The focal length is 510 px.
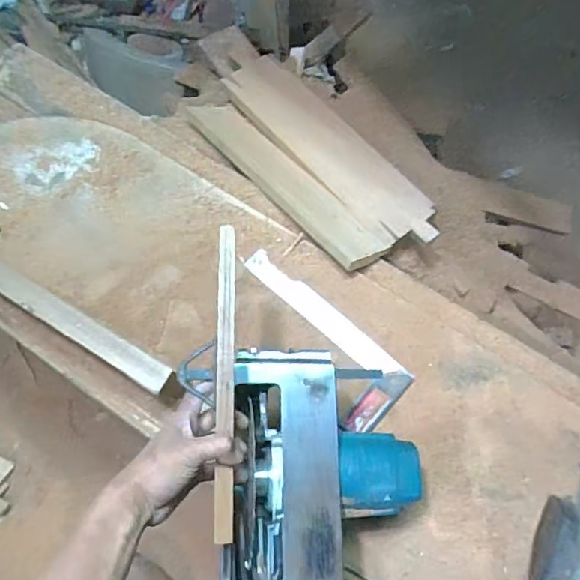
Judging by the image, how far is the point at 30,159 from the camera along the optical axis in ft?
2.807

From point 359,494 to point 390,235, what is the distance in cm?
42.4

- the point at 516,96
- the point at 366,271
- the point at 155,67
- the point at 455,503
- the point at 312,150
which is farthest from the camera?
the point at 516,96

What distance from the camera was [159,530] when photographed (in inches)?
52.48

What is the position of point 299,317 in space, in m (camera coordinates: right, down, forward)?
(0.014, 0.041, 0.755)

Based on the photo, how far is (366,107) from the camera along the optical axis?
1.029 m

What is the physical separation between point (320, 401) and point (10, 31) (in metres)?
1.533

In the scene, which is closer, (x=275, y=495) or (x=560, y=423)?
(x=275, y=495)

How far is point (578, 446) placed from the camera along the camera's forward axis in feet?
2.307

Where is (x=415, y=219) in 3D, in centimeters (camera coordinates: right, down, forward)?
(21.0, -11.9, 84.6)

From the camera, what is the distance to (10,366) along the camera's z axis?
1.351 metres

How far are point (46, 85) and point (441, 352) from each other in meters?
0.822

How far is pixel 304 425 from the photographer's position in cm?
56.5

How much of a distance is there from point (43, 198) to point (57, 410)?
74.1 cm

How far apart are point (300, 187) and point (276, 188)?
41 millimetres

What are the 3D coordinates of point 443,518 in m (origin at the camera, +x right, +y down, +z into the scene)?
(0.208, 0.309, 0.681)

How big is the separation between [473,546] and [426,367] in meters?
0.241

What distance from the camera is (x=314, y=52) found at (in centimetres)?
103.4

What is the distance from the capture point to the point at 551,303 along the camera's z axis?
996 millimetres

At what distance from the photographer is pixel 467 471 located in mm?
699

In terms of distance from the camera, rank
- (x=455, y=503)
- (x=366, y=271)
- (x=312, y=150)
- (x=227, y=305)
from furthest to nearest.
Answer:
(x=312, y=150) → (x=366, y=271) → (x=455, y=503) → (x=227, y=305)

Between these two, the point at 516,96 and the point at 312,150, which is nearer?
the point at 312,150

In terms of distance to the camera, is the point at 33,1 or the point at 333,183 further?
the point at 33,1
